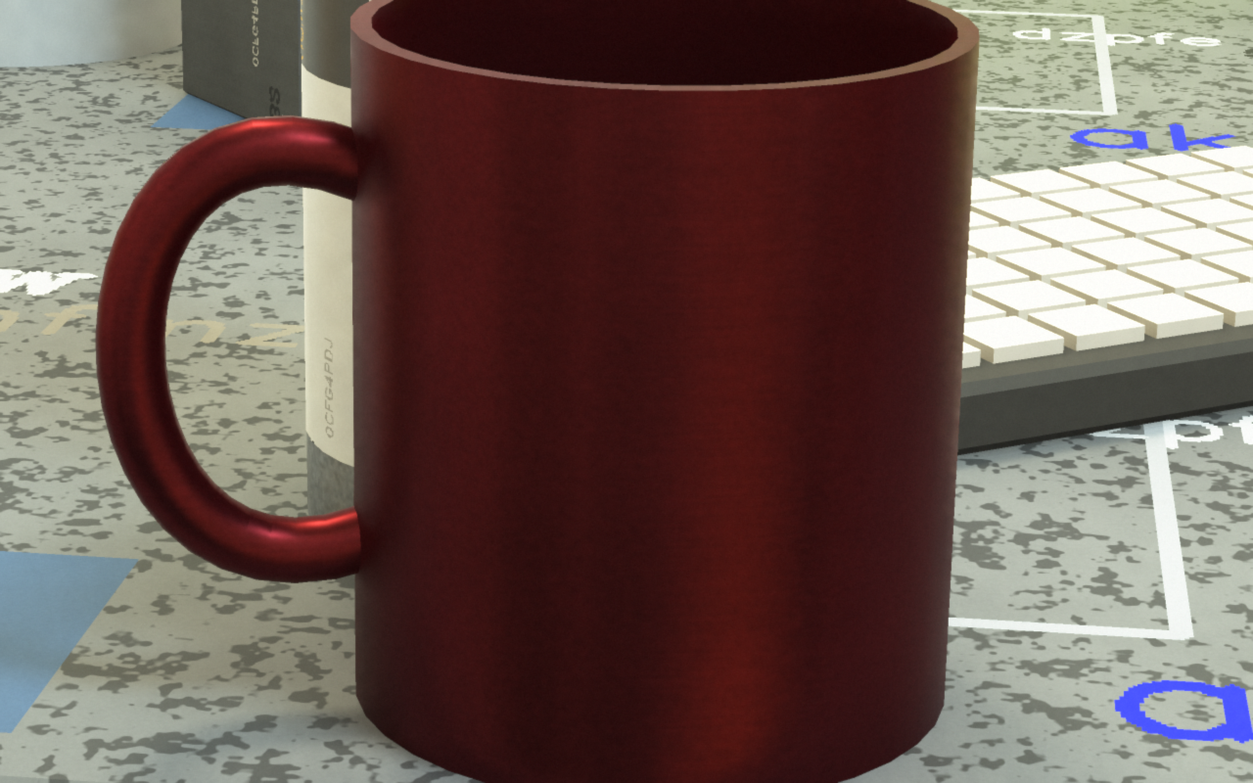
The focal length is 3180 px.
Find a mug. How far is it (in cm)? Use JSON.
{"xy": [615, 378], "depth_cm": 42.3}
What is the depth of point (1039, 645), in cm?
50.0
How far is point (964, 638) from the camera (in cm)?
50.2
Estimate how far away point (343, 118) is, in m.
0.512
